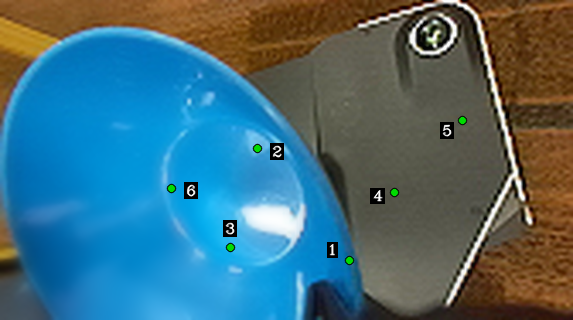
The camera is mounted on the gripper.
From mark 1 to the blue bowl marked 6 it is 117 millimeters.
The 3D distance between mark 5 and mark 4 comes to 122 millimeters.
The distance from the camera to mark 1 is 97 millimeters.
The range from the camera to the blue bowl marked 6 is 176 millimeters.
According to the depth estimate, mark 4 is 408 millimeters from the camera.
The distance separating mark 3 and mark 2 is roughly 63 millimeters.
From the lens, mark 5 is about 382 millimeters away.
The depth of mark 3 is 175 millimeters.
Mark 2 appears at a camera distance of 149 millimeters.
